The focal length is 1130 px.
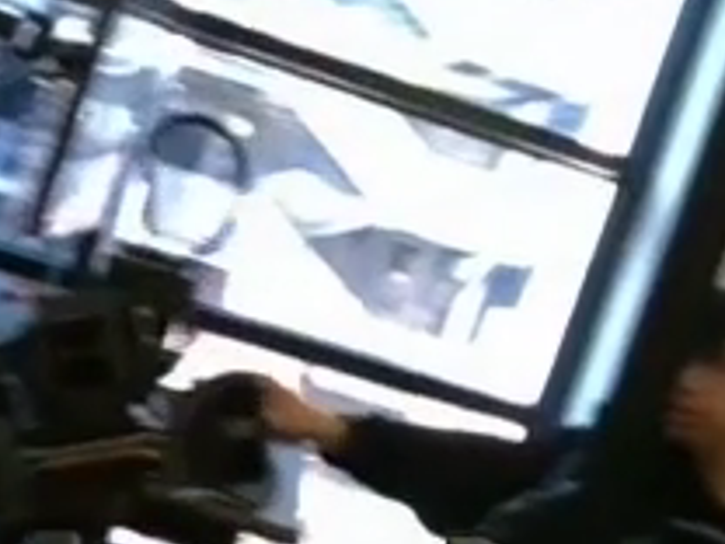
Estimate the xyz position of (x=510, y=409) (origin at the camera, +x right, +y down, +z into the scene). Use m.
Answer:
(0.469, 0.460, 3.830)

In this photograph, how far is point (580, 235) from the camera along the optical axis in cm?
383.7

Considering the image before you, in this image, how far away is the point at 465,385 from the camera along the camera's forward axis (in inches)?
149.52

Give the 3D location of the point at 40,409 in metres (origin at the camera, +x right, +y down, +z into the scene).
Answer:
(-0.178, 0.076, 0.604)

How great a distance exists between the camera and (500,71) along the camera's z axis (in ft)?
12.24

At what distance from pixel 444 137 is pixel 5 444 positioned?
126.58 inches

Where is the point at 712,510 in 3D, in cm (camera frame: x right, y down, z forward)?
(51.5, 36.3, 178.5)

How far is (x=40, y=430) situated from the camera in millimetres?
598

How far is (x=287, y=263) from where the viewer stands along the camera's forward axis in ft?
11.96

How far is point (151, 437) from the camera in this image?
1.988ft

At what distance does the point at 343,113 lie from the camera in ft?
11.95

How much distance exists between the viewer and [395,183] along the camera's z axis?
3.69 m

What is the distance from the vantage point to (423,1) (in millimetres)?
3656
